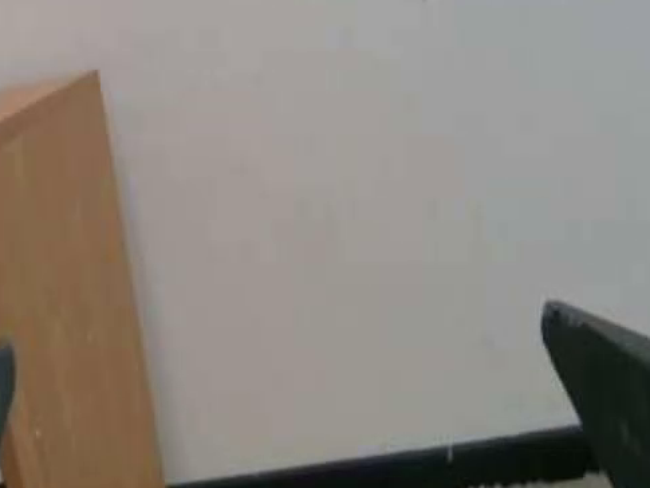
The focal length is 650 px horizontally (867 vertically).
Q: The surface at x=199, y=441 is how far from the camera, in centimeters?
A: ~82.8 cm
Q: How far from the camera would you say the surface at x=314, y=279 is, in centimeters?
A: ~79.0 cm
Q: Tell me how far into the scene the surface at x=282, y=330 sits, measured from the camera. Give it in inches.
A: ~31.5 in
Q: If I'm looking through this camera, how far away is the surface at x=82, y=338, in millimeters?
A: ~536 mm
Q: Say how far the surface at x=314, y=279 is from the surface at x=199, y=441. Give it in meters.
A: ~0.222 m
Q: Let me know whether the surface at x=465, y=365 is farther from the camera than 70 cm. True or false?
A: true
